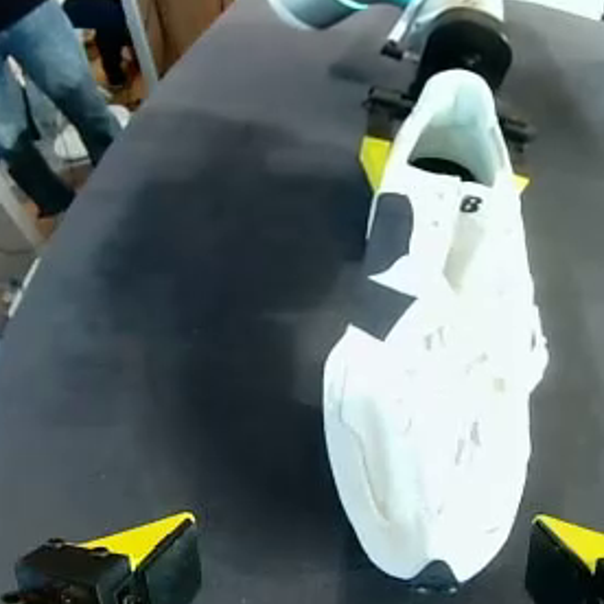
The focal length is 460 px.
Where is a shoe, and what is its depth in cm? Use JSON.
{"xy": [436, 364], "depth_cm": 20.0}
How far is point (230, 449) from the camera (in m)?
0.26
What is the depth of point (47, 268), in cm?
32.6
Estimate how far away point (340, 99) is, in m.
0.43
